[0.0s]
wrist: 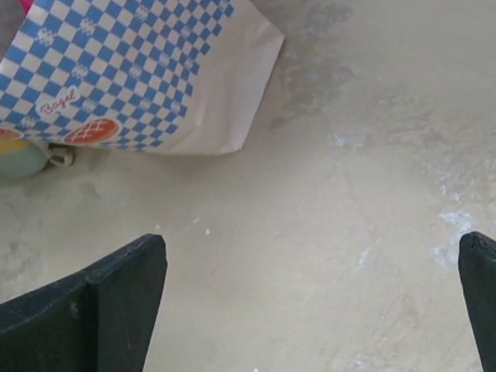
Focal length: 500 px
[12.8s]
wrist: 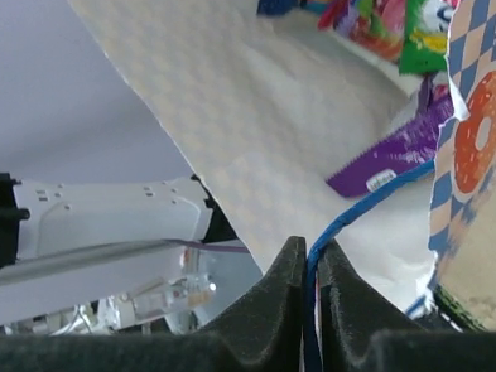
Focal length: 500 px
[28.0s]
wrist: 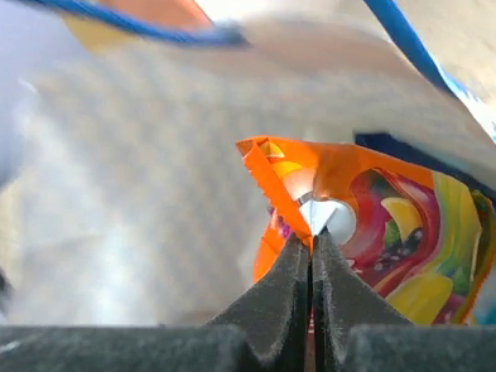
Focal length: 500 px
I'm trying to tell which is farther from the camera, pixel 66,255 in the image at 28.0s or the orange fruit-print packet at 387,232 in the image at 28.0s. Pixel 66,255 in the image at 28.0s sits farther back.
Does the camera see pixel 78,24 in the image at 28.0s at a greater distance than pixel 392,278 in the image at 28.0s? Yes.
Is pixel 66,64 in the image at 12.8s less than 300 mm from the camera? No.
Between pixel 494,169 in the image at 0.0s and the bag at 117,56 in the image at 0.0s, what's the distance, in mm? About 365 mm apart.
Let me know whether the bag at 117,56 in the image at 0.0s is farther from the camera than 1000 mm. No.
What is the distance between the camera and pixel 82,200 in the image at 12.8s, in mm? Around 521 mm.
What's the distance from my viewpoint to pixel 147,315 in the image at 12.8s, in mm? I'd say 946 mm.
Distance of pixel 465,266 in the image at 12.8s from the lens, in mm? 438 mm, roughly.
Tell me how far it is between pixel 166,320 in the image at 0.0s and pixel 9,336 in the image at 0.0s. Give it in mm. Roughly 519 mm in a straight line.
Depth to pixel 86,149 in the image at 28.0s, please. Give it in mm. That's 238 mm.
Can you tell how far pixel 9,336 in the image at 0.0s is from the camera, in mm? Close to 81 mm.
